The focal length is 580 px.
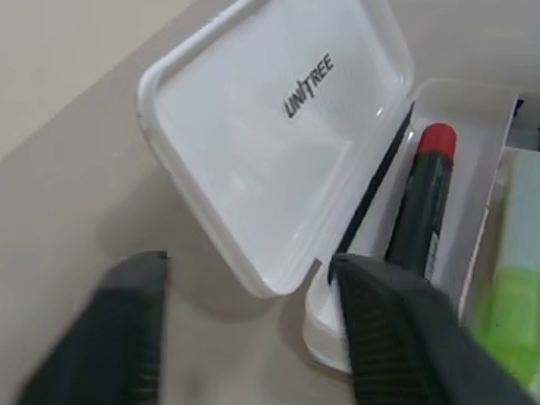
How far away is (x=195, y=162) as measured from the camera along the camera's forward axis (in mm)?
185

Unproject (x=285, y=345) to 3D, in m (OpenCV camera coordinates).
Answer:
(0.005, 0.051, 0.204)

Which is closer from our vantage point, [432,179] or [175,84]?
[175,84]

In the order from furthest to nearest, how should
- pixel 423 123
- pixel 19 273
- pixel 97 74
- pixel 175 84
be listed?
1. pixel 97 74
2. pixel 423 123
3. pixel 19 273
4. pixel 175 84

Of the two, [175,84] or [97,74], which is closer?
[175,84]

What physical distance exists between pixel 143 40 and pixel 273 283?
30.6 cm

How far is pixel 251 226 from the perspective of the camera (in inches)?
7.87

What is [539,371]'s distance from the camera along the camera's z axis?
181mm

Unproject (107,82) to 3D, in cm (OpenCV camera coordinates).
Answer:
(-11.0, -8.1, 38.9)

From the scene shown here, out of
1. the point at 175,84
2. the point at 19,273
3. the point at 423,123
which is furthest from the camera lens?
the point at 423,123

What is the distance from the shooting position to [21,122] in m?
0.352

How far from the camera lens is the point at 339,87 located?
27.1 centimetres

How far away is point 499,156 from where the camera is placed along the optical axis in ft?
0.903

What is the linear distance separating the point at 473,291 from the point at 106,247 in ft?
0.491

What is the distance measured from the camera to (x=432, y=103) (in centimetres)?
33.1

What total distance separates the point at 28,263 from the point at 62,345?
189 millimetres

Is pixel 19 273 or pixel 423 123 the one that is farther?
pixel 423 123

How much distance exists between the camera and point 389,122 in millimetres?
304

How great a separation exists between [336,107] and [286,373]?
125 millimetres

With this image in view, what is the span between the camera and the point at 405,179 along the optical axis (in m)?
0.279

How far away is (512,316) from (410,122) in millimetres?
147

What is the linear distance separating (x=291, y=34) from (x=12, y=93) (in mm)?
228

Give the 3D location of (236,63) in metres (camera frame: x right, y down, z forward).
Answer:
(-0.013, -0.051, 0.218)
